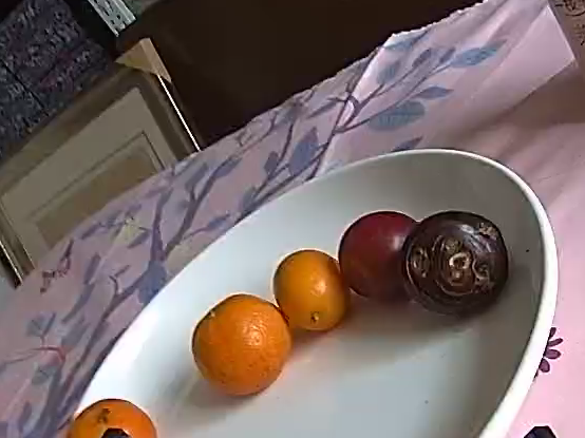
[request] Up or down in the image: which way must the big orange at (242, 344) move to reach the dark red fruit at (371, 249)?
(A) up (B) down
[reply] (A)
[request] What horizontal direction, left or right, takes the dark red fruit at (371, 249) to the big orange at (242, 344) in this picture?
(A) left (B) right
[reply] (A)
[request] Is the big orange at (242, 344) too wide to grasp if the fingers open to 3cm?
(A) Yes (B) No
[reply] (A)
